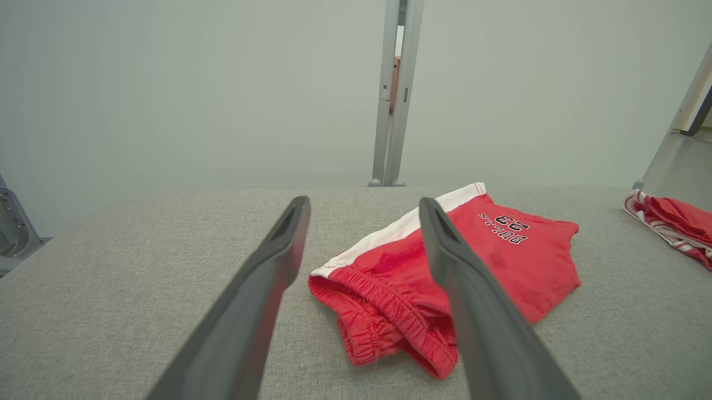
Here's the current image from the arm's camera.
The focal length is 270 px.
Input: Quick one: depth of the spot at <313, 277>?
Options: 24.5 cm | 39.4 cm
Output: 24.5 cm
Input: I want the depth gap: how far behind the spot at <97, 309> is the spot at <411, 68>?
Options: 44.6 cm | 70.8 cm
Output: 44.6 cm
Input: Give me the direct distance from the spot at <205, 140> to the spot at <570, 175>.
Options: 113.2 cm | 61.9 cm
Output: 113.2 cm
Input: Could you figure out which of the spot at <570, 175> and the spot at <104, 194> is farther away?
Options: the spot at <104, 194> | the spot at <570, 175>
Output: the spot at <570, 175>
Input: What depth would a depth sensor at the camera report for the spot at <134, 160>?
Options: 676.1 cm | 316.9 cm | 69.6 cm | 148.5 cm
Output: 69.6 cm
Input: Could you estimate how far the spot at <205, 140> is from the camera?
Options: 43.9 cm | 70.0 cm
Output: 70.0 cm
